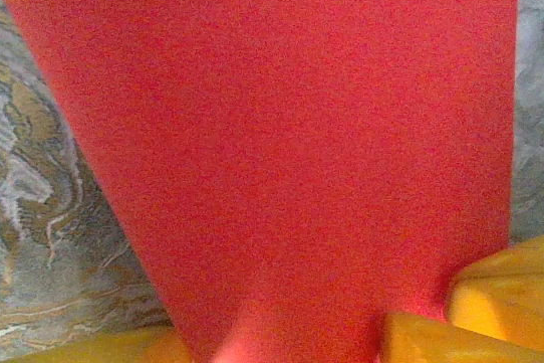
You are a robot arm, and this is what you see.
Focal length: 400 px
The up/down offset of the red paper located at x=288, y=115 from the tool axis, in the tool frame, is 5.2 cm up.
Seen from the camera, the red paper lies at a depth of 7.3 cm.
